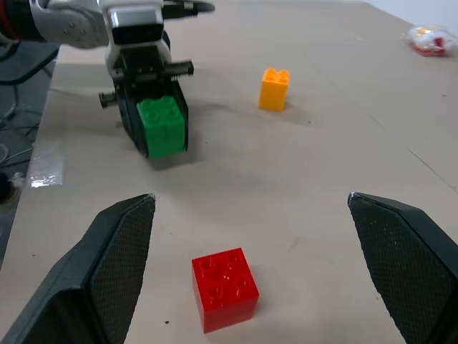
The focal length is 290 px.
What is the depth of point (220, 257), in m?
0.16
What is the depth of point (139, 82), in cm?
24.3
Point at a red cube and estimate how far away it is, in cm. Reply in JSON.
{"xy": [224, 288], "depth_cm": 14.7}
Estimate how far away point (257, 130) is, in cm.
31.0
